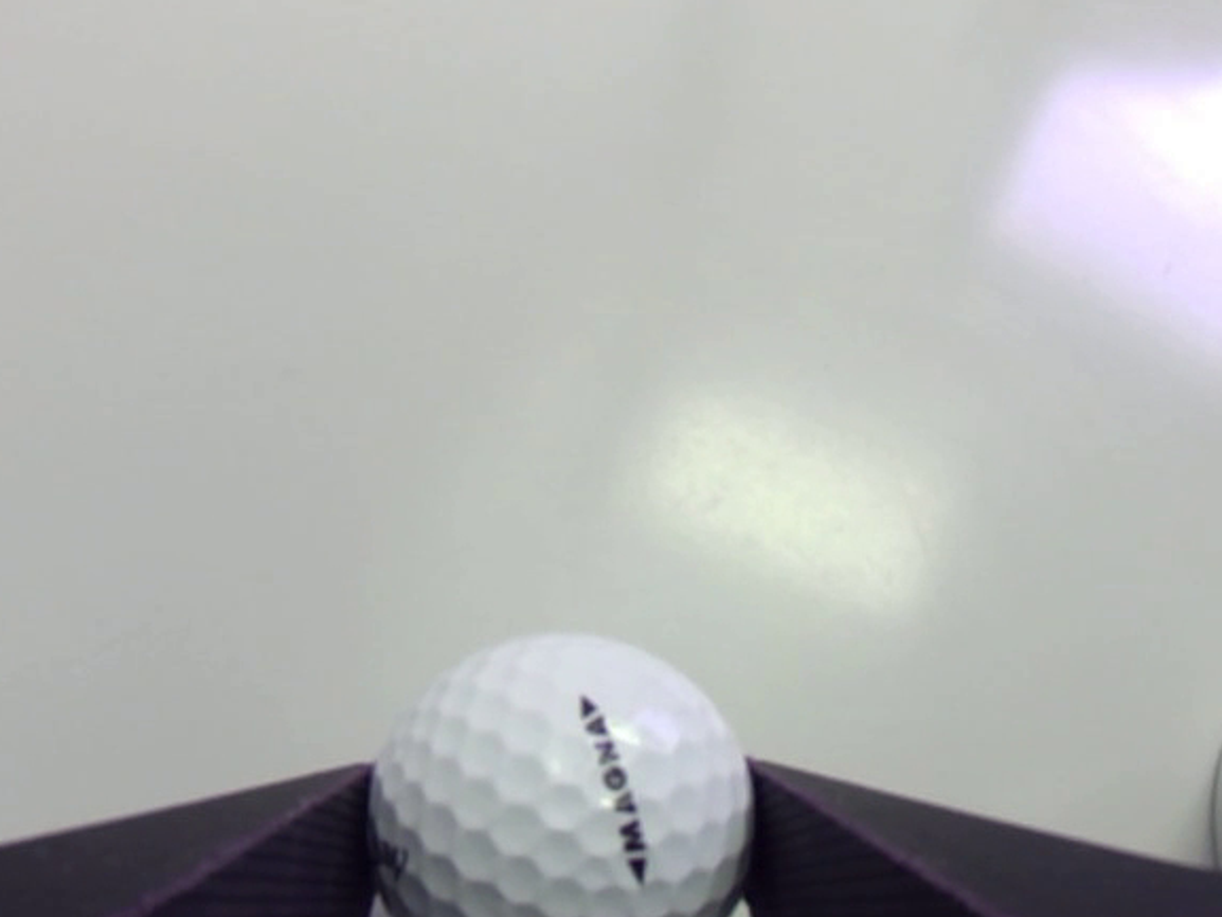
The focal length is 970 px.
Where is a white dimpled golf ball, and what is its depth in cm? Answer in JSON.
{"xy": [560, 816], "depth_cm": 10.8}
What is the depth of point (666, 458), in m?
0.17
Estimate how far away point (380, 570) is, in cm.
15.6
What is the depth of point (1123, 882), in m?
0.07
